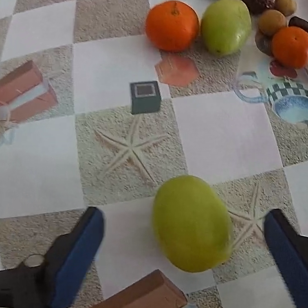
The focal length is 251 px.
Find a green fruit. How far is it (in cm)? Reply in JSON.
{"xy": [191, 228], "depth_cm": 10.7}
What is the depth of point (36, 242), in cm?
12.4
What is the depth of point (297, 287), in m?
0.071
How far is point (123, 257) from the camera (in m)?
0.129
